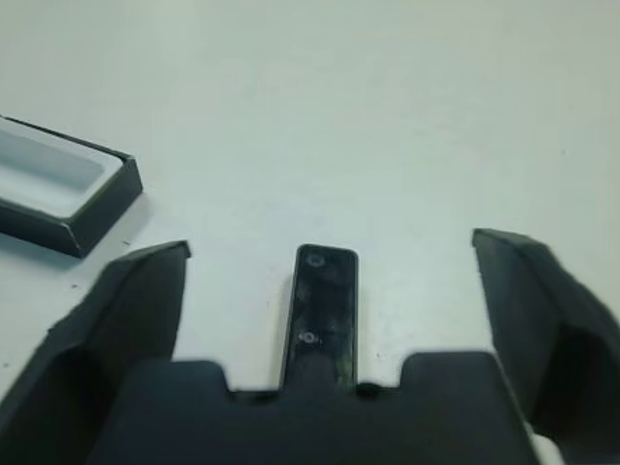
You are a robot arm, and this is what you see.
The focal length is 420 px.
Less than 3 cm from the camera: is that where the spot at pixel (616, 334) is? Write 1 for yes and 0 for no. 0
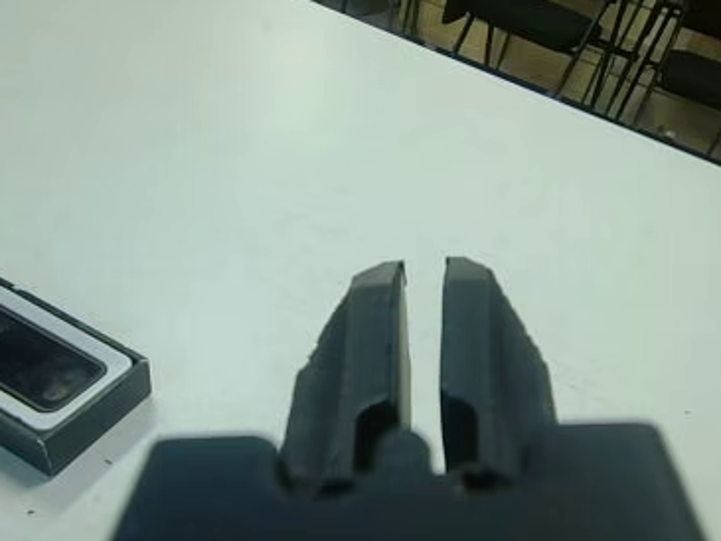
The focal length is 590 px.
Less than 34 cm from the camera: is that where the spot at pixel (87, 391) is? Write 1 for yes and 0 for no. 1
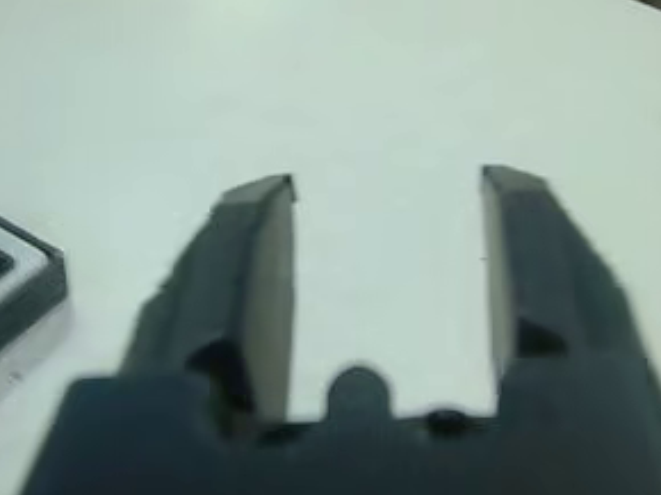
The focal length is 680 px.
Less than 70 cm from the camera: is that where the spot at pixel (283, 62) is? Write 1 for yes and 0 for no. 1
